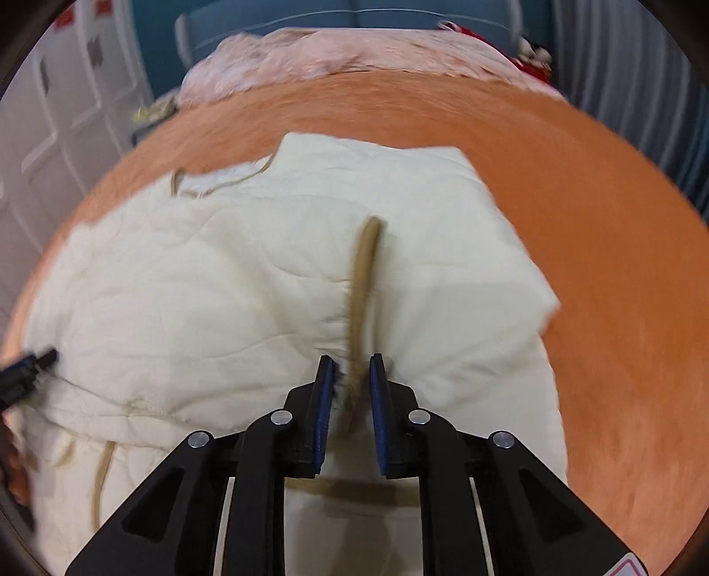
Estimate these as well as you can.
- camera range to pixel 176,418 (m): 0.107
- camera range to pixel 379,94 (m): 0.501
- camera range to pixel 388,301 (m): 0.133
- camera range to pixel 299,466 (m): 0.061
